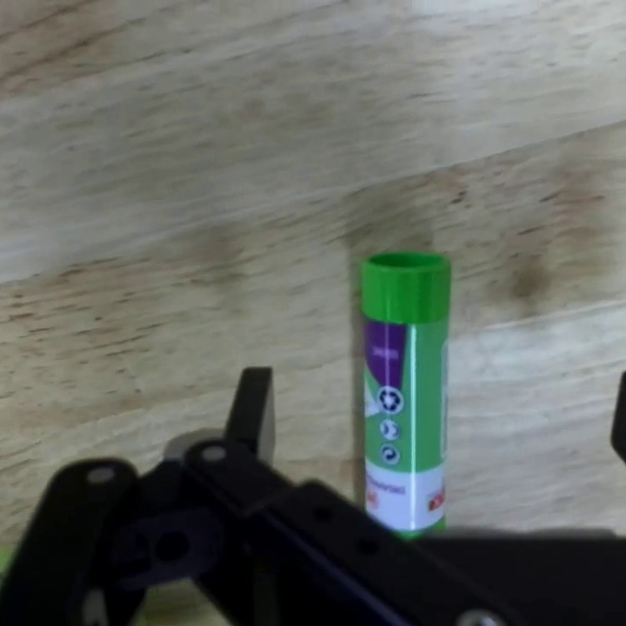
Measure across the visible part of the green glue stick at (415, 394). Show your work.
Actual size ≈ 2.3 cm
Edge pixels: (364, 394), (445, 394)
Size in pixels = 445 - 364 = 81 px
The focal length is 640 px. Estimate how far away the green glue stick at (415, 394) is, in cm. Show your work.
Depth = focal length · actual size / size in pixels = 640 · 2.3 / 81 = 18.2 cm
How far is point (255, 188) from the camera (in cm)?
19.0
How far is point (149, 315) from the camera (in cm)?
20.2
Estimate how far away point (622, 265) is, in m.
0.20
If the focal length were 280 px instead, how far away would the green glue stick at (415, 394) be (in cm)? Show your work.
Depth = focal length · actual size / size in pixels = 280 · 2.3 / 81 = 8.0 cm
